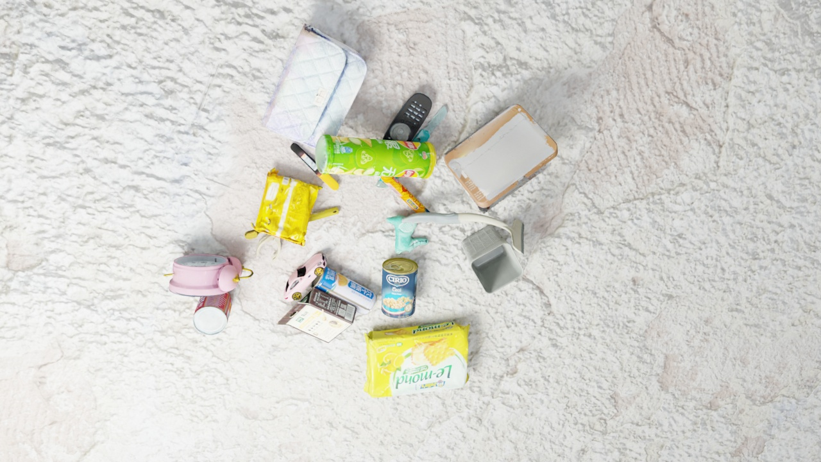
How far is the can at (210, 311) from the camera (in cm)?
118.4
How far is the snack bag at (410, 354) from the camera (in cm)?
131.9
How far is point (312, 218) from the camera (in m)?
1.150
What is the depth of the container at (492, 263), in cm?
122.1
